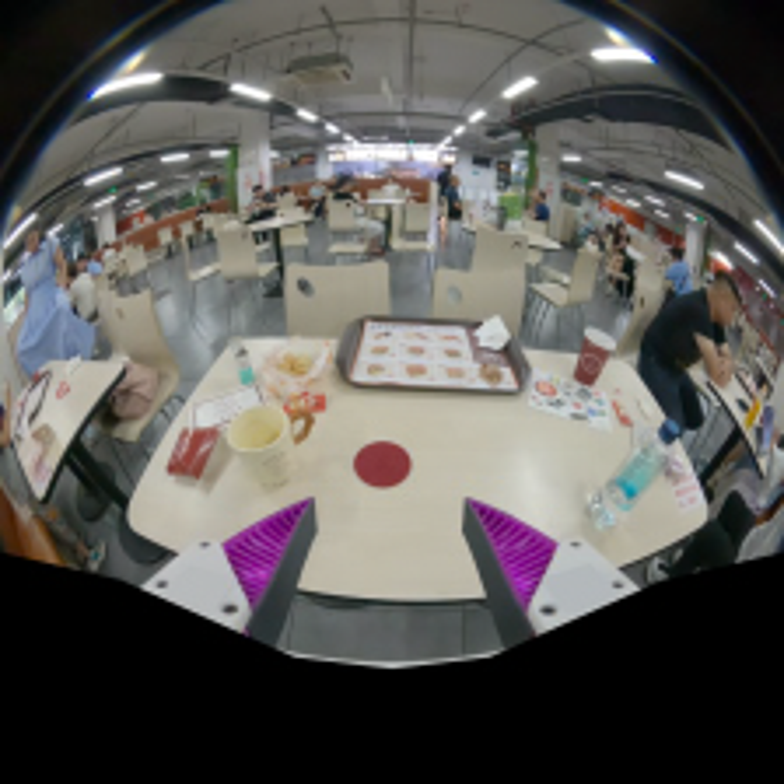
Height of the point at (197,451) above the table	3.9 centimetres
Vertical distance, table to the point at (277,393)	1.9 centimetres
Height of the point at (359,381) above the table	0.0 centimetres
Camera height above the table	40.2 centimetres
